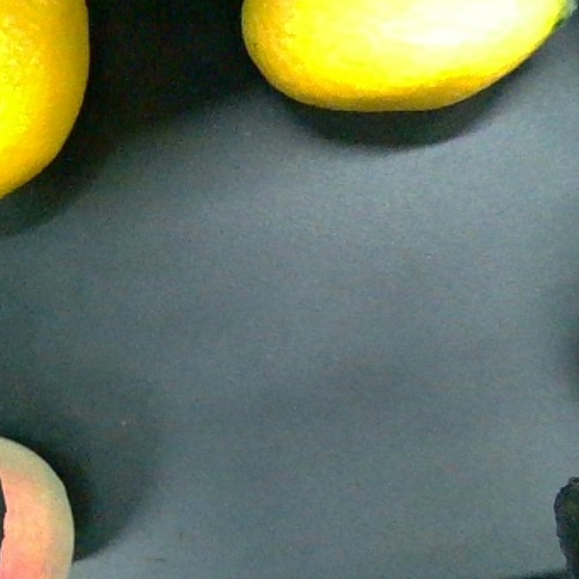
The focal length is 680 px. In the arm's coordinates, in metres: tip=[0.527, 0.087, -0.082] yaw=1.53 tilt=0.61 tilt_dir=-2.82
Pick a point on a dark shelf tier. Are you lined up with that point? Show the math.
Dark shelf tier: at (322, 361)
Spot straight below the gripper: (334, 433)
Gap right in the picture ~ -0.003 m
Gap up in the picture ~ 0.023 m
Picture right, in the arm's axes = (cos(yaw), sin(yaw)) = (cos(1.53), sin(1.53)) = (0.041, 0.999)
Picture up, in the arm's axes = (-sin(yaw), cos(yaw)) = (-0.999, 0.041)
Move = gap right * picture right + gap up * picture up = -0.003 * (0.041, 0.999) + 0.023 * (-0.999, 0.041) = (-0.023, -0.002) m
Target = tip + move = (0.527, 0.087) + (-0.023, -0.002) = (0.504, 0.085) m
Distance to move = sqrt((-0.023)**2 + (-0.002)**2) = 0.023 m
Lined up (within 0.02 m)? 0.023 >= 0.02, so no
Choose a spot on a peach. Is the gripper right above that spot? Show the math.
Peach: at (22, 544)
Spot straight below the gripper: (334, 433)
Gap right in the picture ~ -0.092 m
Gap up in the picture ~ -0.035 m
Picture right, in the arm's axes = (cos(yaw), sin(yaw)) = (cos(1.53), sin(1.53)) = (0.041, 0.999)
Picture up, in the arm's axes = (-sin(yaw), cos(yaw)) = (-0.999, 0.041)
Move = gap right * picture right + gap up * picture up = -0.092 * (0.041, 0.999) + (-0.035) * (-0.999, 0.041) = (0.031, -0.093) m
Target = tip + move = (0.527, 0.087) + (0.031, -0.093) = (0.558, -0.006) m
Distance to move = sqrt(0.031**2 + (-0.093)**2) = 0.098 m
Lined up (within 0.02 m)? 0.098 >= 0.02, so no
